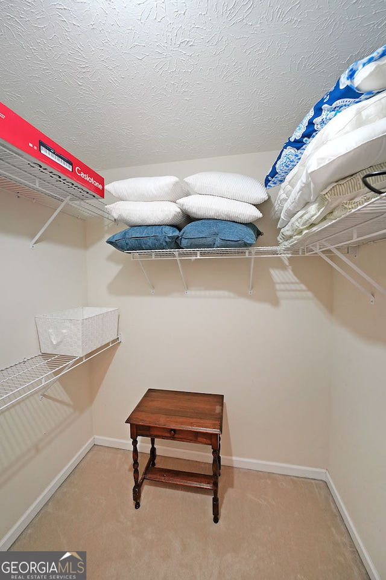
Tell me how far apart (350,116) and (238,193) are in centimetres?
74

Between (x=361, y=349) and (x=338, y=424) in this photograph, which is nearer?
(x=361, y=349)

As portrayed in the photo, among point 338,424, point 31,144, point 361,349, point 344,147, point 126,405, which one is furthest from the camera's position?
point 126,405

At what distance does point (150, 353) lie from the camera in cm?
188

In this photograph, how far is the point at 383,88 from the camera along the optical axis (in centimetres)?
62

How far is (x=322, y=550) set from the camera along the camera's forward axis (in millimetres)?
1247

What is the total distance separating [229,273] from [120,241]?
794mm

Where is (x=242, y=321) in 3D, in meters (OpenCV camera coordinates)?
(0.37, 0.24, 1.72)

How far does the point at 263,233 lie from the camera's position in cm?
167

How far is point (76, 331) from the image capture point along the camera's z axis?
1435 mm

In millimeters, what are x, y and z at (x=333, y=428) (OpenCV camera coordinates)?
(961, 945, 1582)

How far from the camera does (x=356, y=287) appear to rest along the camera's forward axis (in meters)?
1.31

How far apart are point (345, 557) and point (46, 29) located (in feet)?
8.80

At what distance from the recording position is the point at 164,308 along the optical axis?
1833 mm

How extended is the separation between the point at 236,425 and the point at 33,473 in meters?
1.37

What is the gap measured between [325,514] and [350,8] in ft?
7.93

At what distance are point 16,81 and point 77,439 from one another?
2262mm

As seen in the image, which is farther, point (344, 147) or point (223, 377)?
point (223, 377)

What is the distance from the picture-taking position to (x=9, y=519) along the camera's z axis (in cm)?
128

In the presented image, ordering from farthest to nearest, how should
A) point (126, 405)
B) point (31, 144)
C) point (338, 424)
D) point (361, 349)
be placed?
point (126, 405) > point (338, 424) > point (361, 349) > point (31, 144)

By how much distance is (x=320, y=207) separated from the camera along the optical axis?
821 millimetres

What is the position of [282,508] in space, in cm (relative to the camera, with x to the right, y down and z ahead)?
(57, 139, 147)

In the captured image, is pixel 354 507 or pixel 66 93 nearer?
pixel 66 93
